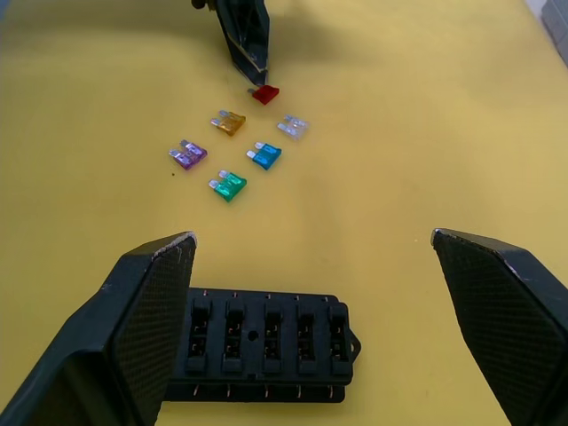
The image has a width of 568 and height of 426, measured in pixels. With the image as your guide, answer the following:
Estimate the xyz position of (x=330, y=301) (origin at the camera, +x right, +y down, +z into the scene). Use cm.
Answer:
(2.2, 4.4, 17.0)

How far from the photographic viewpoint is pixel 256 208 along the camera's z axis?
8.38 inches

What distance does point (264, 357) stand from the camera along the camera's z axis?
147mm

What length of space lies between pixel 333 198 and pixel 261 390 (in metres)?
0.123

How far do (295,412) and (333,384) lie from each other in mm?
25

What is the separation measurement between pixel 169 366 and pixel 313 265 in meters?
0.128

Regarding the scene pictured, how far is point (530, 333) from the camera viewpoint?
2.51 inches

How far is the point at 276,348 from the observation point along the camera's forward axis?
15.1 cm

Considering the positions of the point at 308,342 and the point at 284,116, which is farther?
the point at 284,116

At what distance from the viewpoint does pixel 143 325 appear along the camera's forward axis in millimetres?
66

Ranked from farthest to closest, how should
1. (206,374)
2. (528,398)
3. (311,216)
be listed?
(311,216) → (206,374) → (528,398)

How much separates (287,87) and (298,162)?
7.3 cm

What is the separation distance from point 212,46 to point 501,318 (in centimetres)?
27.9

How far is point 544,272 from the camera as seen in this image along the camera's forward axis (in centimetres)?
6.9

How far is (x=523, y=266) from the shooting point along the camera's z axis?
0.231ft

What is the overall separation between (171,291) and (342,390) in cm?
11.3

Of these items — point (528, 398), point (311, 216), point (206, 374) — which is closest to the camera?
point (528, 398)

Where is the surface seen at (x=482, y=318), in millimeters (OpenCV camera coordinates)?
(45, 25, 79)

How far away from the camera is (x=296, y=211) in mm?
217

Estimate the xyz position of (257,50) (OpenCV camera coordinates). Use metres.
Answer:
(-0.021, -0.119, 0.252)

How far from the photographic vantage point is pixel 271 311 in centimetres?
15.5

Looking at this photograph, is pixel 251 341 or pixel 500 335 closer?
pixel 500 335

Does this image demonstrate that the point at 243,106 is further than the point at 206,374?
Yes
